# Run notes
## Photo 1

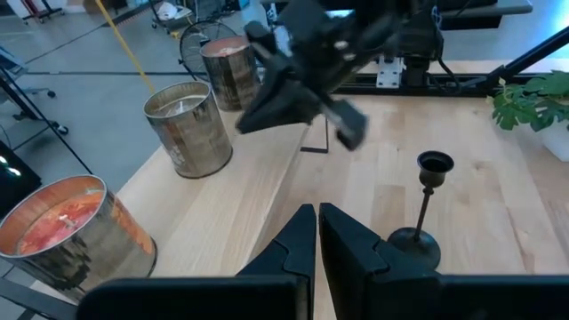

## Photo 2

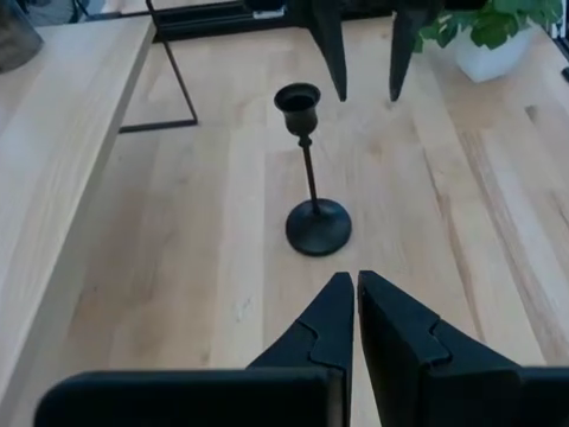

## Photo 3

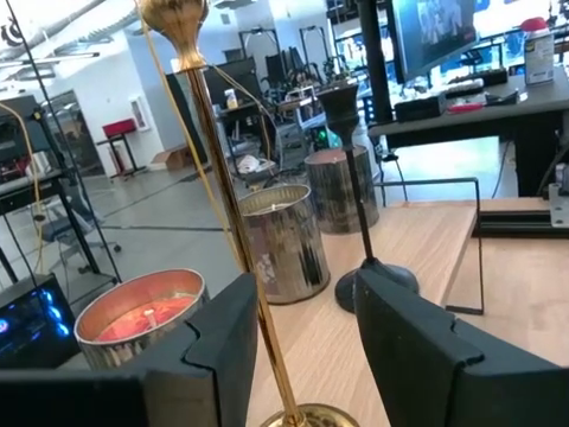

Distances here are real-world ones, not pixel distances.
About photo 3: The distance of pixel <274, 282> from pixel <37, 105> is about 253.1 centimeters.
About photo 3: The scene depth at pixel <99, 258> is 336.0 centimeters.
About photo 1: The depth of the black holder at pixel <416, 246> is 38.1 centimeters.
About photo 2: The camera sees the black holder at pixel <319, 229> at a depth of 38.8 centimeters.
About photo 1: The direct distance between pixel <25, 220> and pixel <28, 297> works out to 6.3 centimeters.
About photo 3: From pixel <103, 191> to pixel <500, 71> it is 533.4 centimeters.
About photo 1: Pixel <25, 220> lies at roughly 22.1 centimeters from the camera.
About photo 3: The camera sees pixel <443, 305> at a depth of 30.3 centimeters.
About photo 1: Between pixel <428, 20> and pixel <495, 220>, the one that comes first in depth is pixel <495, 220>.
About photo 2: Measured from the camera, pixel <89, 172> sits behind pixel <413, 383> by 22.6 centimeters.
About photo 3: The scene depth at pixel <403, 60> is 91.5 centimeters.
